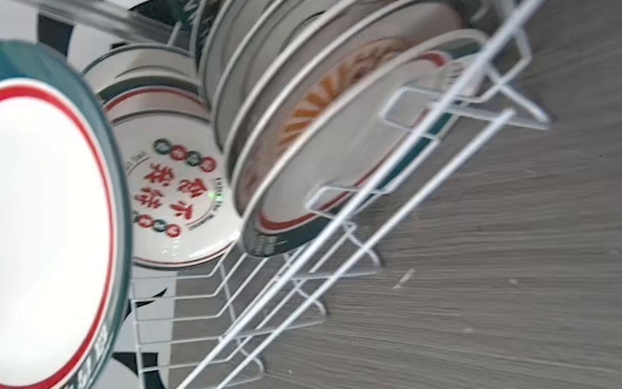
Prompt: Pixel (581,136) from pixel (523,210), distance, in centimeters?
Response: ~4.9 centimeters

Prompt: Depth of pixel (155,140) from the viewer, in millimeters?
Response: ~453 millimeters

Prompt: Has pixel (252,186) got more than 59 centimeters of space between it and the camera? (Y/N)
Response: N

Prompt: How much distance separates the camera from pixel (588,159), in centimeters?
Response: ~29.0 centimeters

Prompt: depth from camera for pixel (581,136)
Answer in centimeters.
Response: ~29.5 centimeters

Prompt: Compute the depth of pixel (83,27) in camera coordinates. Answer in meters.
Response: ~0.734 meters

